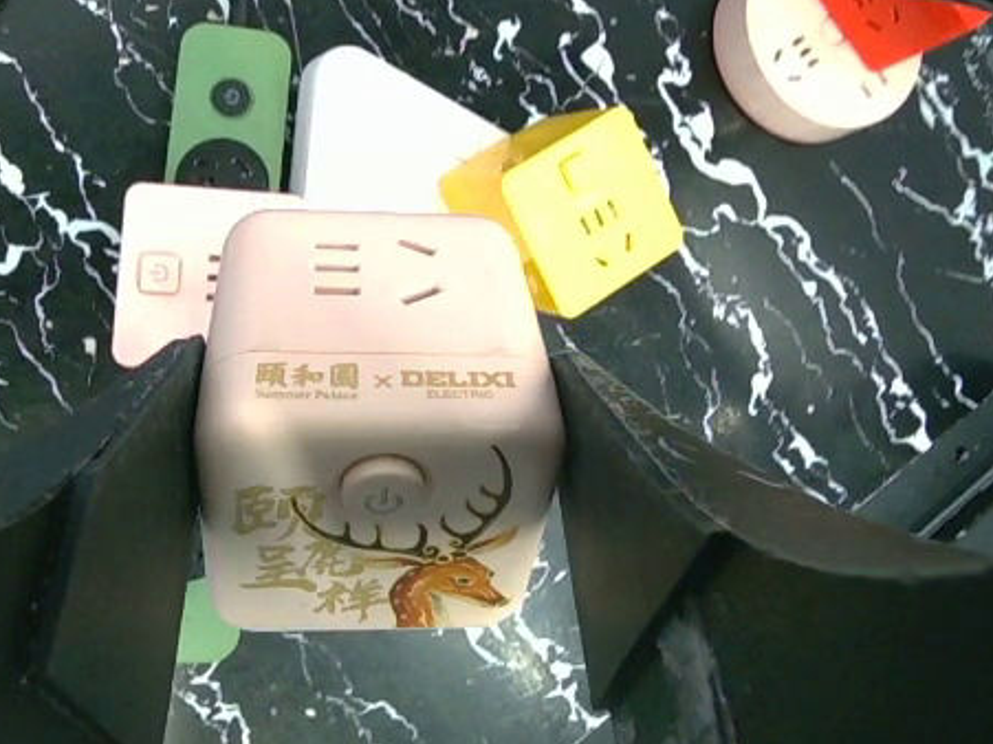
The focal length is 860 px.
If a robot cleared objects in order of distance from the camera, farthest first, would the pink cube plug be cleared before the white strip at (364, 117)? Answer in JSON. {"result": "no"}
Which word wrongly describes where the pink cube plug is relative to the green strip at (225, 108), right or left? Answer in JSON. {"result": "left"}
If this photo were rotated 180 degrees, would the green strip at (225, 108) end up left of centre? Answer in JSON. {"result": "no"}
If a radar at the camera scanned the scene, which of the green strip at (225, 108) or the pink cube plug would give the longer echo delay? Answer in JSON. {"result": "the green strip"}
